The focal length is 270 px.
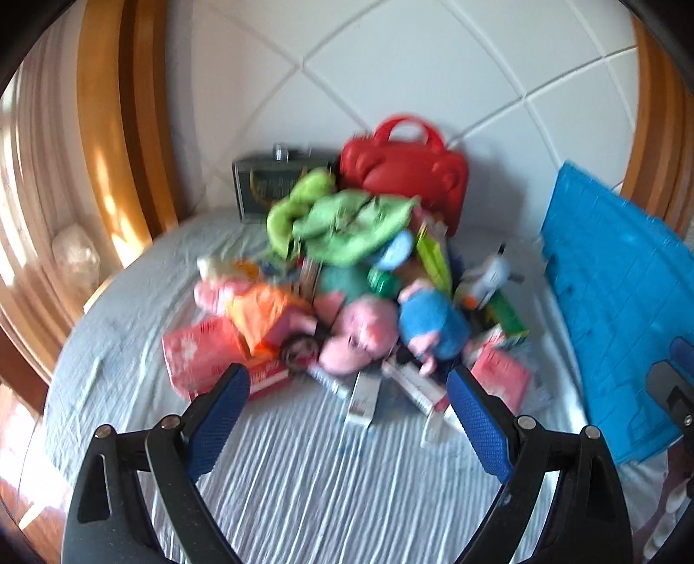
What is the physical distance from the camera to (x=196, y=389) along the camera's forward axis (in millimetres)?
301

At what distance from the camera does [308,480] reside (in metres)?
0.246

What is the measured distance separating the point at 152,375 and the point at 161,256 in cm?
37.9

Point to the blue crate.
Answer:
(616, 304)

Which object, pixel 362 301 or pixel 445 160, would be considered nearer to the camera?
pixel 362 301

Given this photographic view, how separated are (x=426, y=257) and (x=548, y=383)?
30.4 centimetres

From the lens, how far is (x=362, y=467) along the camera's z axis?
0.856 ft

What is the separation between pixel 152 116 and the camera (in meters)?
0.473

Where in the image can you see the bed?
(282,477)

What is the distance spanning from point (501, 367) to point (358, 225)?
0.991 feet

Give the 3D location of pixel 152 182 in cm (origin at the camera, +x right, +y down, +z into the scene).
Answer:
(-59.4, -34.0, 60.4)

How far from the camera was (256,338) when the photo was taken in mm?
306

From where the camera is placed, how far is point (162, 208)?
66.7cm

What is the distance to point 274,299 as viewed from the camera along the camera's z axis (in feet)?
1.093

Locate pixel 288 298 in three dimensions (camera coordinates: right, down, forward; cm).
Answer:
(-7.4, 0.7, 33.8)

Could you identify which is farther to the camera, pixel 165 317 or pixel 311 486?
pixel 165 317

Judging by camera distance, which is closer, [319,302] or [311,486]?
[311,486]

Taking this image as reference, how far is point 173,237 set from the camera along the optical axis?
642 millimetres

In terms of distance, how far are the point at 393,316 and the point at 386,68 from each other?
58.3cm
